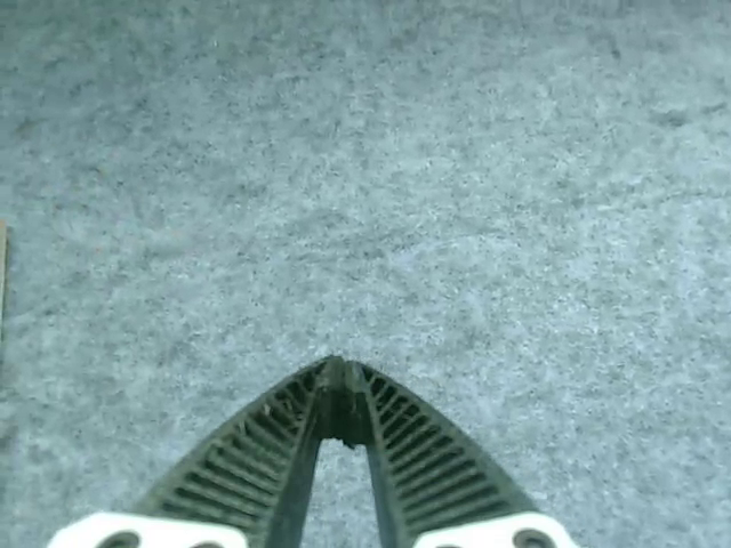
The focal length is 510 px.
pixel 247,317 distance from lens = 18.1 cm
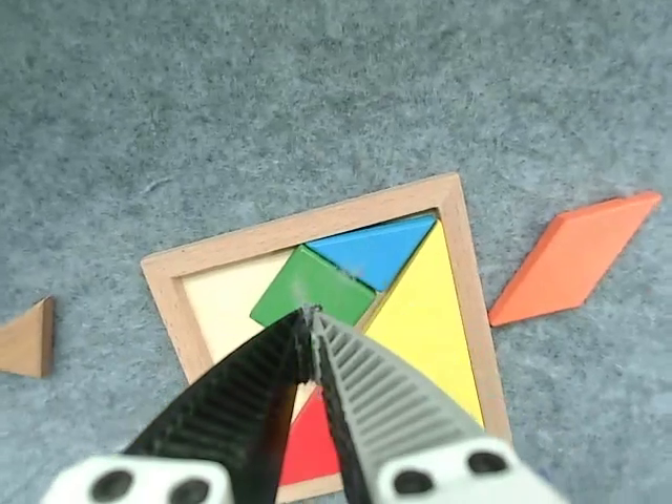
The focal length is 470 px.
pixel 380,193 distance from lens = 16.9 cm
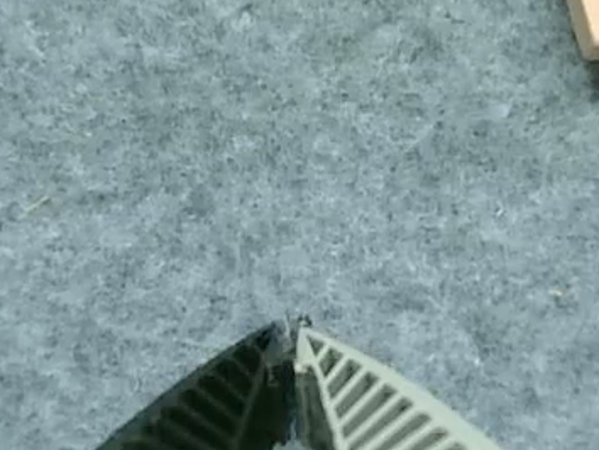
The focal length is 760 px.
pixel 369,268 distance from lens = 13.3 cm
